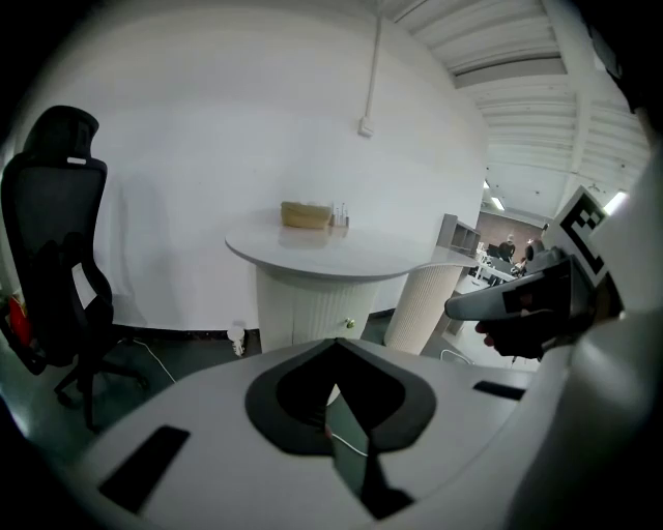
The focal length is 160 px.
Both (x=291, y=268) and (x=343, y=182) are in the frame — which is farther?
(x=343, y=182)

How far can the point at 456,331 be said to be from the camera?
4.762 ft

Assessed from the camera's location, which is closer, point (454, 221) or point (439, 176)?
point (439, 176)

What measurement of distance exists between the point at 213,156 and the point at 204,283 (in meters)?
0.60

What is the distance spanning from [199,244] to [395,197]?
112.6 cm

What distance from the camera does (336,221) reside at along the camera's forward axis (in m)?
0.82

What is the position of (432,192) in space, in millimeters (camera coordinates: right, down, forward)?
(794, -578, 1029)

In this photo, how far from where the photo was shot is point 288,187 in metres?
0.67

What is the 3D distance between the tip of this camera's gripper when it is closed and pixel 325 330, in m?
0.28

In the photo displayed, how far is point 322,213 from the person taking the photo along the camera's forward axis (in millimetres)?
632

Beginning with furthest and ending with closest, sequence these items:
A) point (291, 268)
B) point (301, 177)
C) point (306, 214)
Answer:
point (301, 177) → point (306, 214) → point (291, 268)

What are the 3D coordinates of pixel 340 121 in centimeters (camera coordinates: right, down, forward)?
(4.7, -72.9, 62.0)

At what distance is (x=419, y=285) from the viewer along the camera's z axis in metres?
0.79

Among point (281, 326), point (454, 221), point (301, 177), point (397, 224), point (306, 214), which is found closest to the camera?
point (281, 326)

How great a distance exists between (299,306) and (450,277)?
30.22 inches

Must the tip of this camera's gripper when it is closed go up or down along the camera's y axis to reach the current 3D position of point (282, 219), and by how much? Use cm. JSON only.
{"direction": "up", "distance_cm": 23.7}

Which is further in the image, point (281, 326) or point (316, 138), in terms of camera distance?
point (316, 138)

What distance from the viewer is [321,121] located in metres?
0.59

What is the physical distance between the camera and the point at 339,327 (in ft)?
1.24

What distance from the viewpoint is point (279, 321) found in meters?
0.38

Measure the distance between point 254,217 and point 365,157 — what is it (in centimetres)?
66.2

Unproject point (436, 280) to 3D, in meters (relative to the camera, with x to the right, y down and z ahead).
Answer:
(0.546, 0.074, 0.716)

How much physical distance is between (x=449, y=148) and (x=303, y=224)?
142.2cm

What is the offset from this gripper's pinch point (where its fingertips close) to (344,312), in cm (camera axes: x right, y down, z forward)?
(2.4, 5.8, 25.2)

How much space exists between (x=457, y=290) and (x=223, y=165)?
1751mm

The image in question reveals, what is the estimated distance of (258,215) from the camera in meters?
0.67

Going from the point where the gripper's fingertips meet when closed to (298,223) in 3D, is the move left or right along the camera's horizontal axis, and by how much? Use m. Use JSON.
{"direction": "left", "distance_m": 0.134}
